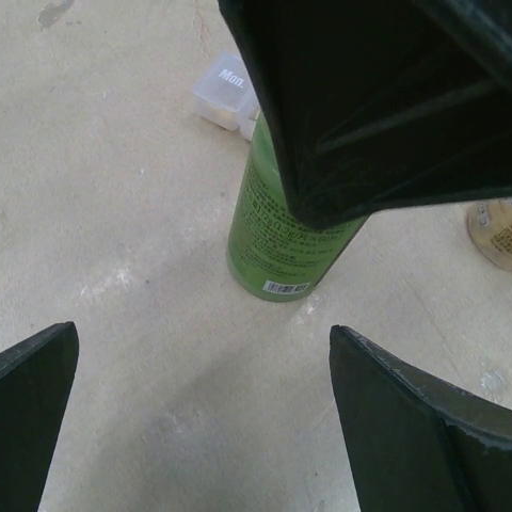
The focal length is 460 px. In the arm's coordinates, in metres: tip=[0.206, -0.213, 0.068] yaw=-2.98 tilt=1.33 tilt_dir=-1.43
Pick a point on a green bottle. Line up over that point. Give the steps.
Green bottle: at (283, 255)
Spot straight below the gripper: (196, 377)
Gap right in the picture ≈ 0.031 m
Gap up in the picture ≈ 0.036 m
Picture right, in the arm's axes = (cos(yaw), sin(yaw)) = (cos(-2.98), sin(-2.98)) = (-0.987, -0.161)
Picture up, in the arm's axes = (-sin(yaw), cos(yaw)) = (0.161, -0.987)
Move = gap right × picture right + gap up × picture up = 0.031 × (-0.987, -0.161) + 0.036 × (0.161, -0.987) = (-0.025, -0.041) m
Goal = tip + move = (0.206, -0.213) + (-0.025, -0.041) = (0.181, -0.254) m
Length of the move = √((-0.025)² + (-0.041)²) = 0.048 m
Lined up before moving (within 0.02 m)? 0.048 ≥ 0.02, so no
